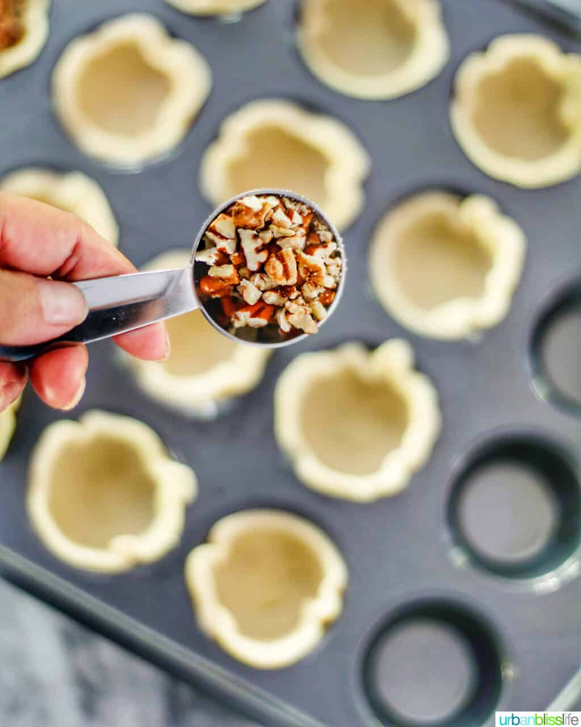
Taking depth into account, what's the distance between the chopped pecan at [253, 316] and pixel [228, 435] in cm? Around 5.6 centimetres.
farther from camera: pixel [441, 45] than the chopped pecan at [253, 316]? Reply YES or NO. YES.
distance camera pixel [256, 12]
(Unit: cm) 32.9 centimetres.
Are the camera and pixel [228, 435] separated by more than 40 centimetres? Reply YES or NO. NO.
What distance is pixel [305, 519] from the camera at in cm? 31.5 centimetres from the camera.
